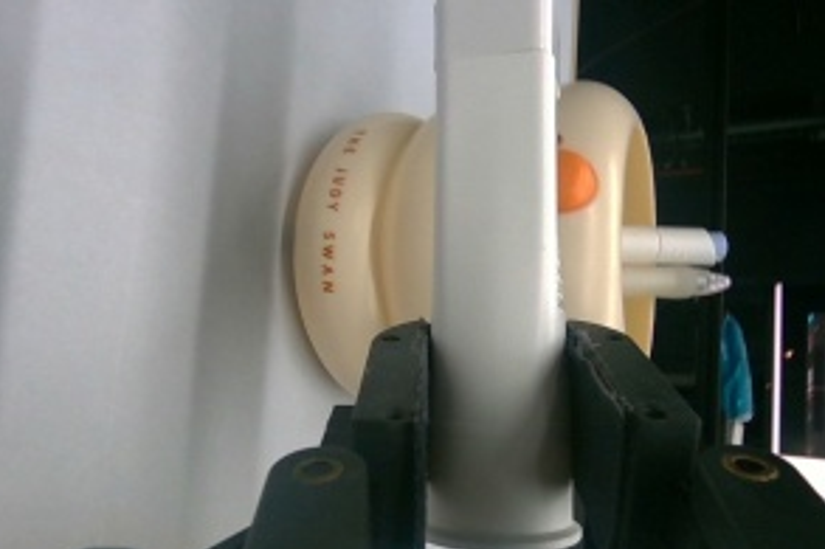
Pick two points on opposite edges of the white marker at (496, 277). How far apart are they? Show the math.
True size ≈ 1.8 cm
Opposite edges: (435, 277), (558, 277)
Size in the image = 558 - 435 = 123 px
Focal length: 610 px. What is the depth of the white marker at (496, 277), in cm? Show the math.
Depth = focal length × true size / size in the image = 610 × 1.8 / 123 = 8.9 cm
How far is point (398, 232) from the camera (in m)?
0.16
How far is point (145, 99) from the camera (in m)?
0.14
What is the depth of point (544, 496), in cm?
8.5
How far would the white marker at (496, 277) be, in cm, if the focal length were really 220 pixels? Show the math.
Depth = focal length × true size / size in the image = 220 × 1.8 / 123 = 3.2 cm
